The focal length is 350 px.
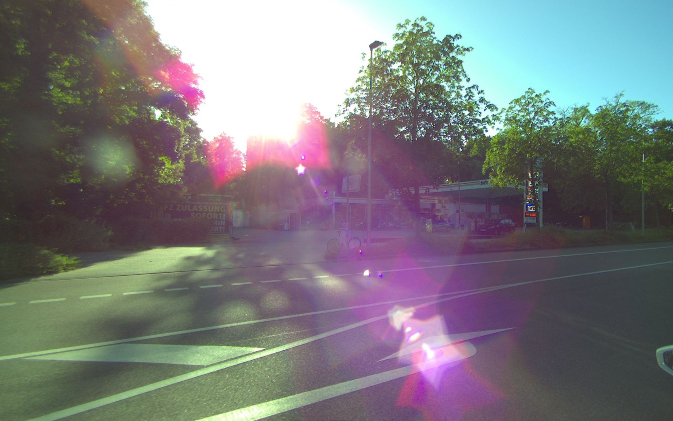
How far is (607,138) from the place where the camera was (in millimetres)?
26756

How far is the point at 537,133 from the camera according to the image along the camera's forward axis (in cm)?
1915

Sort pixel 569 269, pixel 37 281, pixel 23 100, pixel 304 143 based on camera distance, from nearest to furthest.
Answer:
pixel 37 281
pixel 569 269
pixel 23 100
pixel 304 143

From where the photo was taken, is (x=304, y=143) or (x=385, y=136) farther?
(x=304, y=143)

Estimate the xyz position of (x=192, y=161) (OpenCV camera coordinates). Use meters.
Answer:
(-19.92, -6.74, 46.88)

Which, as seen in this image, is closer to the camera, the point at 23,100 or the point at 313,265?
the point at 313,265

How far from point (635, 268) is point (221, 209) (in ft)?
79.4

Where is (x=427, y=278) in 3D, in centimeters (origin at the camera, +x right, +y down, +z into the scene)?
(217, 154, 847)

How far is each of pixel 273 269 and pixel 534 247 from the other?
1528cm

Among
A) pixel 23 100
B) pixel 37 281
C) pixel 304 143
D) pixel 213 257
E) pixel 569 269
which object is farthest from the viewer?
pixel 304 143

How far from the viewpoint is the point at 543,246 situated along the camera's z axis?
19.0 metres

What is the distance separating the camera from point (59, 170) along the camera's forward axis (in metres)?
15.3

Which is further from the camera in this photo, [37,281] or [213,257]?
[213,257]

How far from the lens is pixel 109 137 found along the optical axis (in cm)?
1841

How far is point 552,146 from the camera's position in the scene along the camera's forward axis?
62.6 ft

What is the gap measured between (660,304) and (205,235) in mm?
24041

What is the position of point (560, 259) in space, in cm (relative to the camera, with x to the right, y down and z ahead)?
(794, 160, 1238)

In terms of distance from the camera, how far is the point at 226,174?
5305cm

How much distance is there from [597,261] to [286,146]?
173 ft

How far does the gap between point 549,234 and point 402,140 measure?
1315 cm

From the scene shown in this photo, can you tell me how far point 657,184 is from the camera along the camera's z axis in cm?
2991

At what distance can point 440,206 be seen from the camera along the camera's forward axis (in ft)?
183

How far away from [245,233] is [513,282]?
87.3ft
